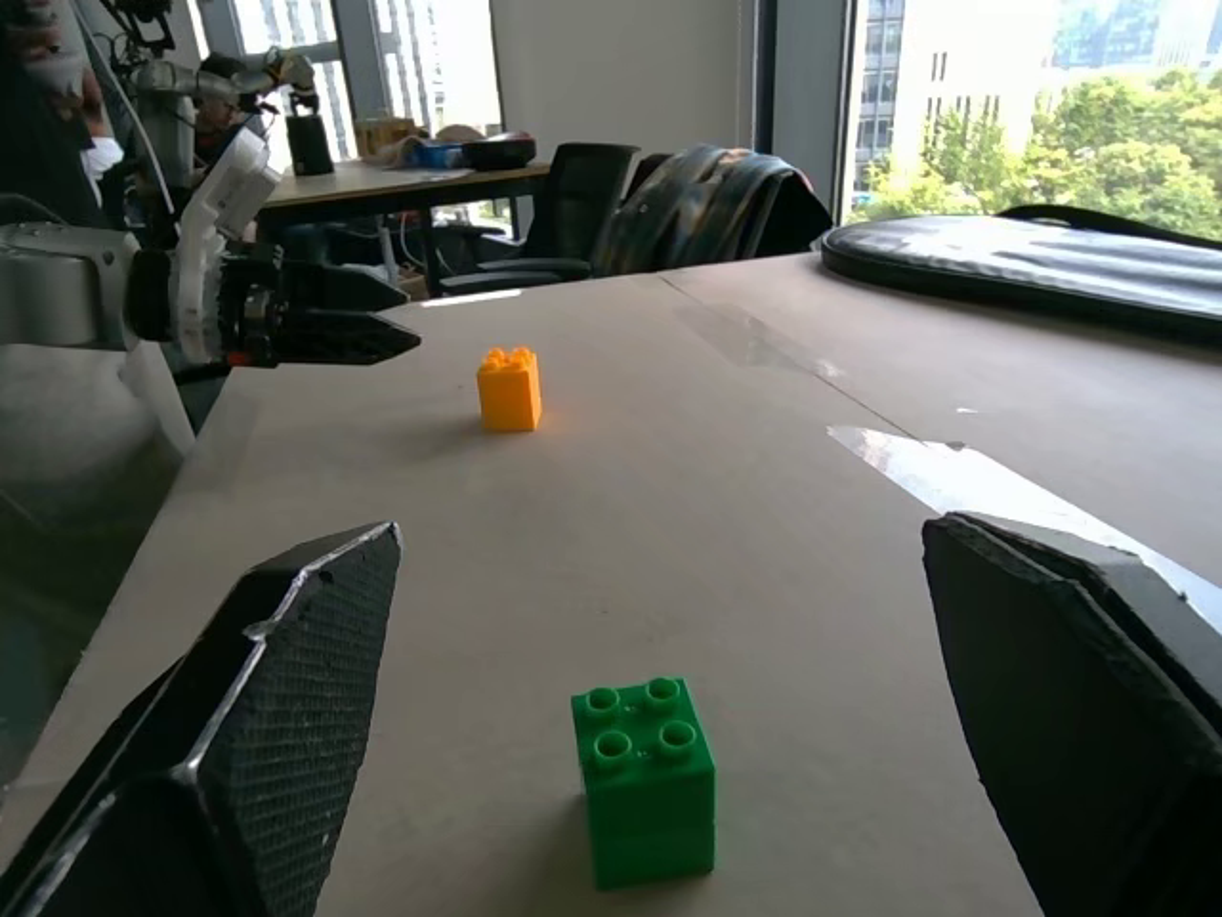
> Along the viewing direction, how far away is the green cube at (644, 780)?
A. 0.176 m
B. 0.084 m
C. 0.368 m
A.
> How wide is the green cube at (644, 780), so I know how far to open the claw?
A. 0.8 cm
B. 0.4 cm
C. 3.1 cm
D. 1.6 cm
C.
